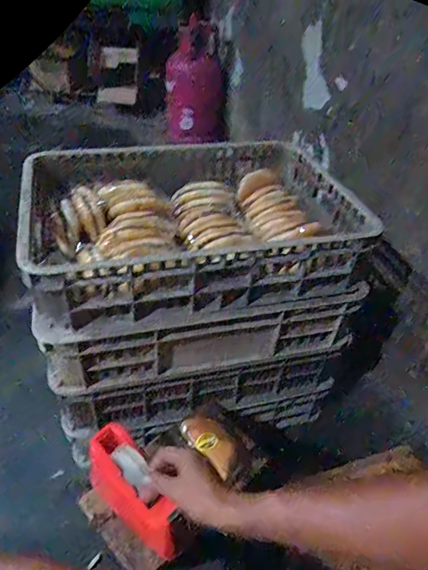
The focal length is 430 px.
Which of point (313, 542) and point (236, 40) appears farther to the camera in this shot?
point (236, 40)

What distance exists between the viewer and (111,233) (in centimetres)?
83.3

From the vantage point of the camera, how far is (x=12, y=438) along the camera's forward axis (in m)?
0.954

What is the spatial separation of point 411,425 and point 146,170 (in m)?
0.808

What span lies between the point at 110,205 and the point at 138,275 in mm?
296

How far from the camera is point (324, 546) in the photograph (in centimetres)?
46.3

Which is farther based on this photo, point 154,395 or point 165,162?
point 165,162

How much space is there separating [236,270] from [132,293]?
7.10 inches

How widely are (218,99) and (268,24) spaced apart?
0.941 feet

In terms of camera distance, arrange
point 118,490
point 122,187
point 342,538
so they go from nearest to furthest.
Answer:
point 342,538, point 118,490, point 122,187

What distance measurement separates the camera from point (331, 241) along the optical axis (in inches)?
30.01

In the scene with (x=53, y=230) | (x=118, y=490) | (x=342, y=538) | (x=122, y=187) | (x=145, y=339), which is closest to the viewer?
(x=342, y=538)

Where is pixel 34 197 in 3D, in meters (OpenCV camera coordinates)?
(-0.346, -0.169, 0.832)

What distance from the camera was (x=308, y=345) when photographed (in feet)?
2.961

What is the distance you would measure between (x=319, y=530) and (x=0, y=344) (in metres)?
0.806

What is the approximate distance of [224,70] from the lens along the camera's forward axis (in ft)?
3.220

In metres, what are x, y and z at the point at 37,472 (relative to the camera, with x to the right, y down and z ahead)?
(-0.386, 0.410, 0.942)

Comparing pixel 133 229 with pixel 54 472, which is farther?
pixel 54 472

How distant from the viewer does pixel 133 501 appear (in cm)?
66.5

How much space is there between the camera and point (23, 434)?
0.959 m

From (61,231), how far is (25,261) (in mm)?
222

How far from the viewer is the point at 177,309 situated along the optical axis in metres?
0.757

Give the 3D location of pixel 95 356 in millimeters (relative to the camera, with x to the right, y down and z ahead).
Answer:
(-208, 125, 757)
